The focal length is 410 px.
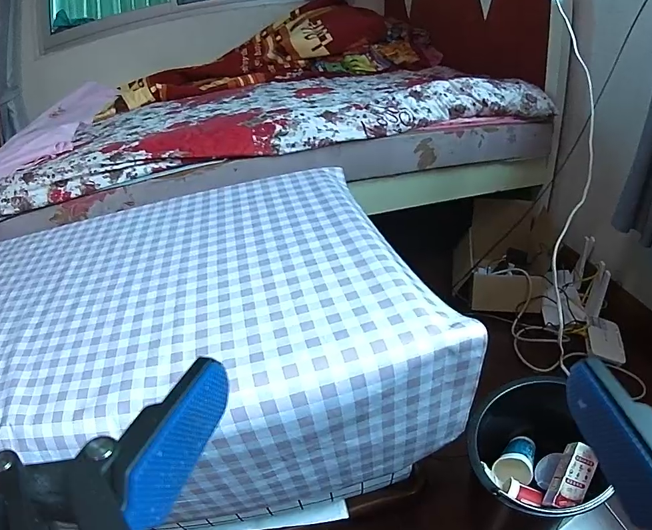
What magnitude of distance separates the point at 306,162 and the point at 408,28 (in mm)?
1114

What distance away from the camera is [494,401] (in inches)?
21.08

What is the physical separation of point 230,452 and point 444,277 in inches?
36.73

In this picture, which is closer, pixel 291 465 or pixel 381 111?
pixel 291 465

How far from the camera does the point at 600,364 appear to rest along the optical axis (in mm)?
90

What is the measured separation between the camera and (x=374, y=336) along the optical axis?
0.401m

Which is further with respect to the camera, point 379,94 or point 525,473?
point 379,94

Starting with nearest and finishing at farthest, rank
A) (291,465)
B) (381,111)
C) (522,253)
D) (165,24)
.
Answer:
(291,465) → (381,111) → (522,253) → (165,24)

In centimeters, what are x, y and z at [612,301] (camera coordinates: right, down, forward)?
(80.3, 11.7, 94.5)

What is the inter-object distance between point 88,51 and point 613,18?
2399mm

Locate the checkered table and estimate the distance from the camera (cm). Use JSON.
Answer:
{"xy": [173, 297], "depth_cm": 50.0}

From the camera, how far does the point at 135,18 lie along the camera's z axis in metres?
1.783

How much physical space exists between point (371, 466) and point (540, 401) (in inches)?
11.74

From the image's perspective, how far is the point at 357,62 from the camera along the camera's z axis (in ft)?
4.879

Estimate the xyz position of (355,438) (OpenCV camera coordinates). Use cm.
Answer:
(2.8, 19.3, 42.5)

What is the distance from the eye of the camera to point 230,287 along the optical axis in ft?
1.655

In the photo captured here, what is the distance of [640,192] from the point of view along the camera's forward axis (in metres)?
0.658

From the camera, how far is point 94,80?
72.54 inches
